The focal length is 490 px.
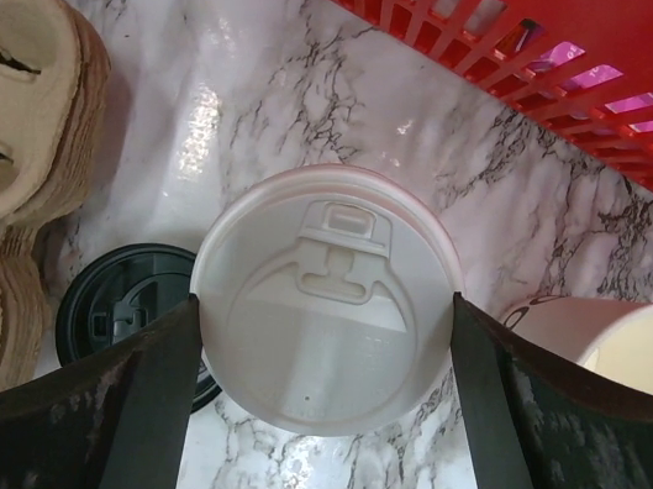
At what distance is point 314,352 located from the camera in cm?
14.4

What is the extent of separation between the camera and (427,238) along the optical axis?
5.40 inches

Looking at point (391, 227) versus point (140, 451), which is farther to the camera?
point (391, 227)

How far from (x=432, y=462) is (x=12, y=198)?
0.807ft

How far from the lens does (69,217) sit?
267 millimetres

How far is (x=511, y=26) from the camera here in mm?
161

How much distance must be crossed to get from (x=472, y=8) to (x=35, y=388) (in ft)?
0.552

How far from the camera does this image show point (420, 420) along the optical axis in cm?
27.1

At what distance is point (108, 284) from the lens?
0.851 ft

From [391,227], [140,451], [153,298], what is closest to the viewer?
[140,451]

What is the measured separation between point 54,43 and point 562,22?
0.626 ft

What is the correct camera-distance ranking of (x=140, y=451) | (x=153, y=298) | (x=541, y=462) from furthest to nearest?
(x=153, y=298), (x=140, y=451), (x=541, y=462)

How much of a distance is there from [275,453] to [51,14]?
23.6 centimetres

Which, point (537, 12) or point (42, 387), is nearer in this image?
point (42, 387)

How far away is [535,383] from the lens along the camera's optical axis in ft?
0.273

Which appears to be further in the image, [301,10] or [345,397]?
[301,10]

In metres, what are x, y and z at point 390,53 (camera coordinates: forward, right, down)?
(0.264, 0.035, -0.104)

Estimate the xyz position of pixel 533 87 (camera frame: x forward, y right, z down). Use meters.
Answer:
(0.201, 0.088, -0.066)

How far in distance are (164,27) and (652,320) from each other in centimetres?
27.5

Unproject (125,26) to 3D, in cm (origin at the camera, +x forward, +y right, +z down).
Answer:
(26.4, -10.8, -11.7)

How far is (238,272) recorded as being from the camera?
5.50 inches

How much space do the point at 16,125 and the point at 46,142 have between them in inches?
2.32

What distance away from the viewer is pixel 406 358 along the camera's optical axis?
14.4 centimetres
